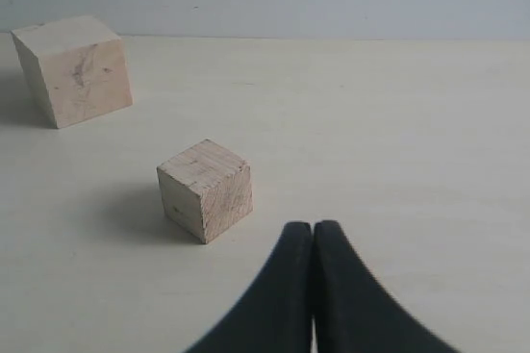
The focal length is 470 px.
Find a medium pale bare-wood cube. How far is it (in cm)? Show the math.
Position in the image: (71, 57)
Opposite edges: (61, 20), (91, 117)
Size in the image = sqrt((91 - 61)^2 + (117 - 20)^2) = 102 px
Physical size ≈ 10.6 cm
Depth = focal length * physical size / size in the image = 470 * 10.6 / 102 = 48.8 cm
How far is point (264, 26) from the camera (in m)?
0.68
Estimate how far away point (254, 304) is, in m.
0.08
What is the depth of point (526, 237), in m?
0.38
